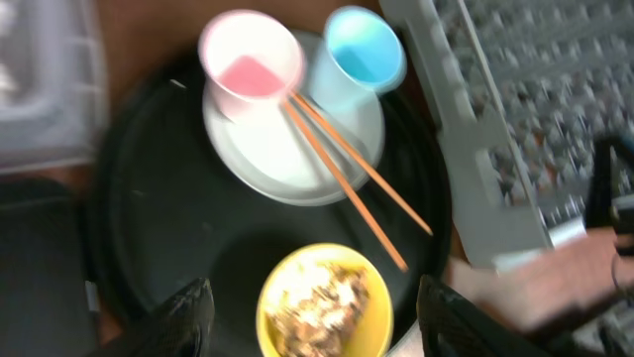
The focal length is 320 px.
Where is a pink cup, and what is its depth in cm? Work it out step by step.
Position in the image: (250, 49)
Opposite edges: (207, 75), (301, 46)
Span in pixels = √((301 − 207)² + (75 − 46)²) = 98 px
Physical span ≈ 7.9 cm
Depth = focal length × physical span ÷ span in pixels = 320 × 7.9 ÷ 98 = 25.8 cm
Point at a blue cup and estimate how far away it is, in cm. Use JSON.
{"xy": [364, 49], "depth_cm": 31.3}
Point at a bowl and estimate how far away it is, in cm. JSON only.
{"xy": [369, 342], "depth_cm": 29.9}
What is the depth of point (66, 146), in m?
0.274
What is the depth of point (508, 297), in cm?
39.8
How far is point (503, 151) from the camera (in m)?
0.324
